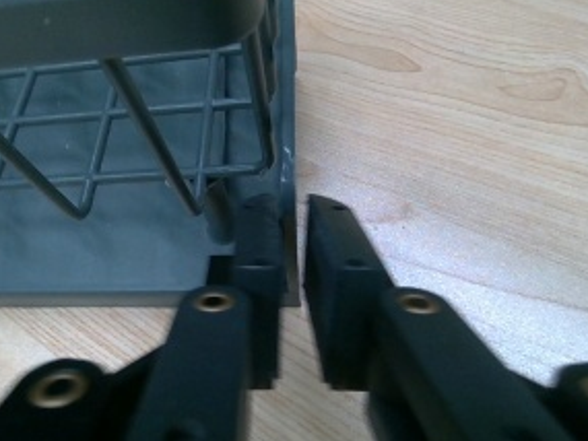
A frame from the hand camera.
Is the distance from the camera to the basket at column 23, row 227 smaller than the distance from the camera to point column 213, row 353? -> No
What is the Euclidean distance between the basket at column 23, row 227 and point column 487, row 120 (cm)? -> From the basket at column 23, row 227 to point column 487, row 120 it is 16.3 centimeters.
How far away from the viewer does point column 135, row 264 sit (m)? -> Point column 135, row 264 lies at roughly 0.128 meters from the camera.
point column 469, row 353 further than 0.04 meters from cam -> Yes
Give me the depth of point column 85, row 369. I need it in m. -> The camera is separated from point column 85, row 369 by 0.059 meters.
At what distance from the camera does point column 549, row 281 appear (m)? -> In this image, the depth of point column 549, row 281 is roughly 0.133 meters.
